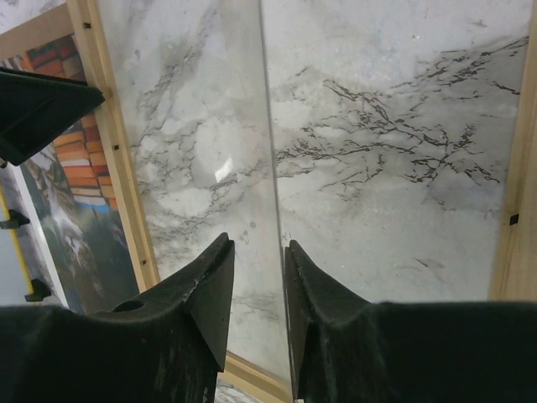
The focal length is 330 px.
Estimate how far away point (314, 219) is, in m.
0.22
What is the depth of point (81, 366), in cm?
3.7
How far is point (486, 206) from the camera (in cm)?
15.6
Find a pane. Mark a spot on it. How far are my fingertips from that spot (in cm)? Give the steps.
Where the fingertips would meet: pixel (258, 247), depth ~ 14.9 cm
Pane: pixel (394, 94), depth ~ 16.3 cm
Forward = object depth - fingertip depth = 16.3 - 14.9 = 1.4 cm
Right of the fingertips ~ 6.8 cm
Down from the fingertips ~ -7.4 cm
Total distance = sqrt(forward**2 + right**2 + down**2) = sqrt(1.4**2 + 6.8**2 + (-7.4)**2) = 10.1 cm
